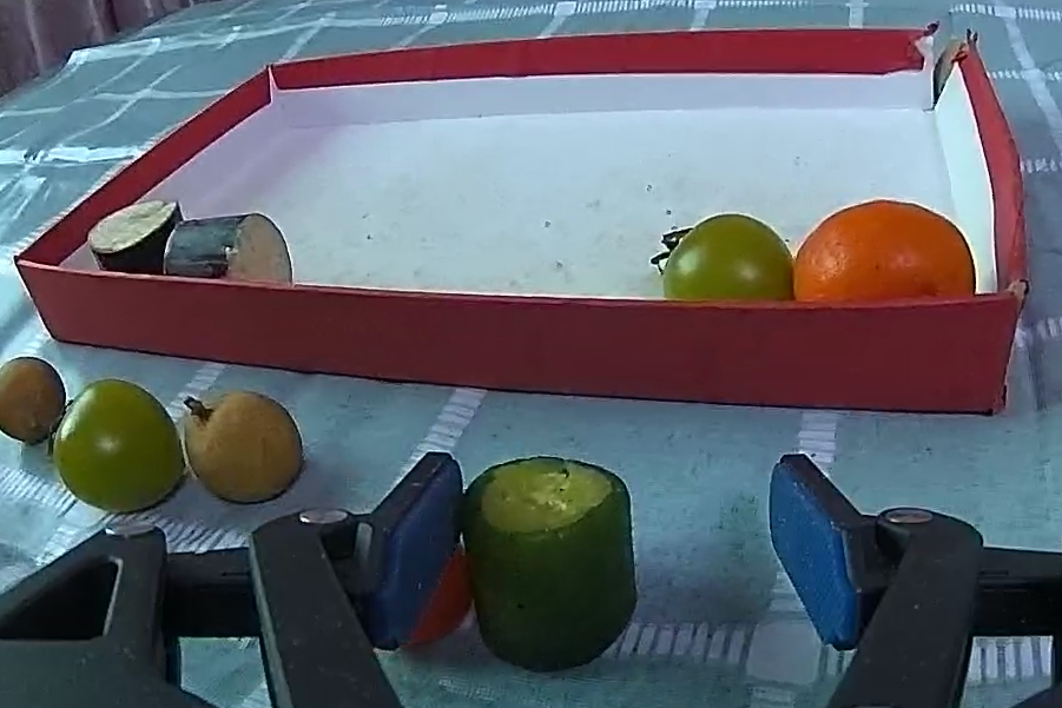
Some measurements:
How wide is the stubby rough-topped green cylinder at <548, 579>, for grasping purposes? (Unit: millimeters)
29 millimeters
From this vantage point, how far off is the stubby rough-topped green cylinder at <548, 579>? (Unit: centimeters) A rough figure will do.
14 centimeters
